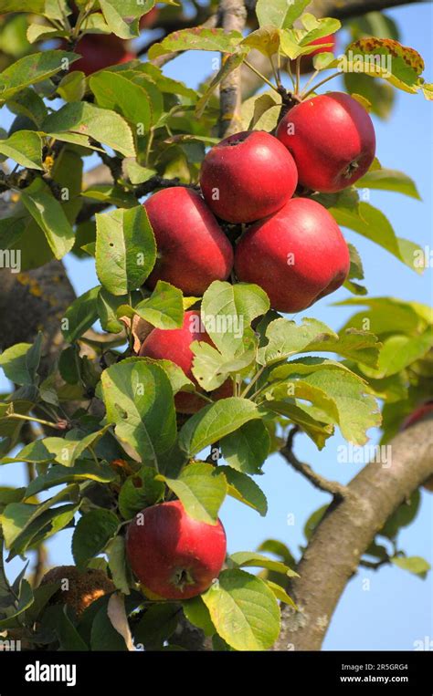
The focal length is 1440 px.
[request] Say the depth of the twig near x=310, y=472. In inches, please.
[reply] 45.7 inches
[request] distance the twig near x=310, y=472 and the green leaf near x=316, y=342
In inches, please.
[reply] 10.9 inches
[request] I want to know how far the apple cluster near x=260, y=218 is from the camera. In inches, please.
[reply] 37.7 inches
